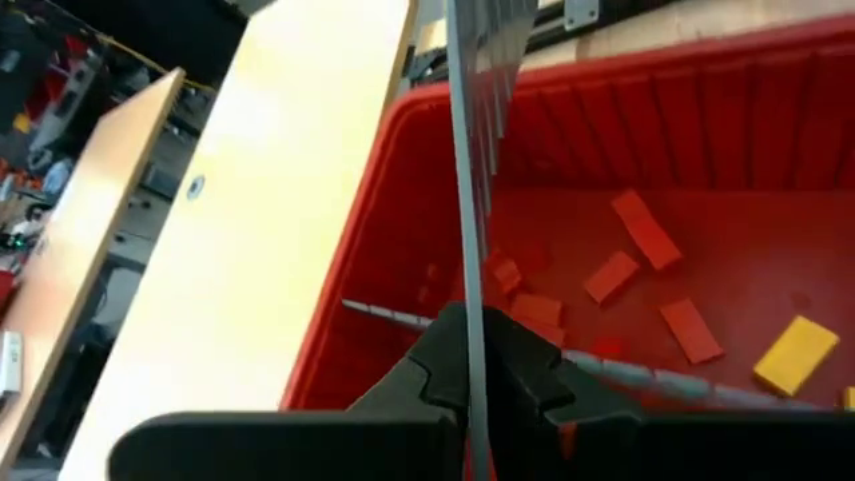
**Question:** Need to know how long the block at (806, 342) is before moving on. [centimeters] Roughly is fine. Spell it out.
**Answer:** six centimetres

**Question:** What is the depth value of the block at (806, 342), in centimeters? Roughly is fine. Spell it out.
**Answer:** thirty-three centimetres

